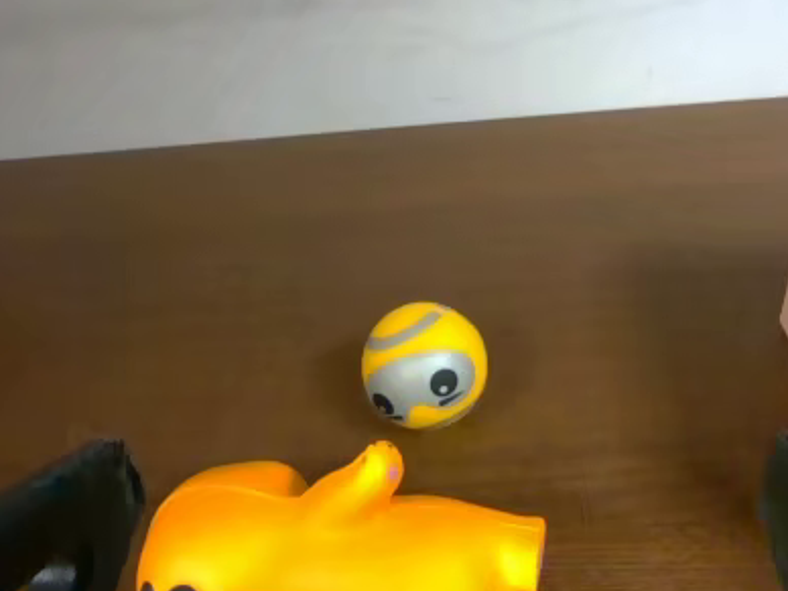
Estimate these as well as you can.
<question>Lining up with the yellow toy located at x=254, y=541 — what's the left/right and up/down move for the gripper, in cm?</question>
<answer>left: 6.4, down: 11.0</answer>
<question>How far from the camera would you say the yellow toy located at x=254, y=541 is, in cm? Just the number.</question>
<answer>21.3</answer>
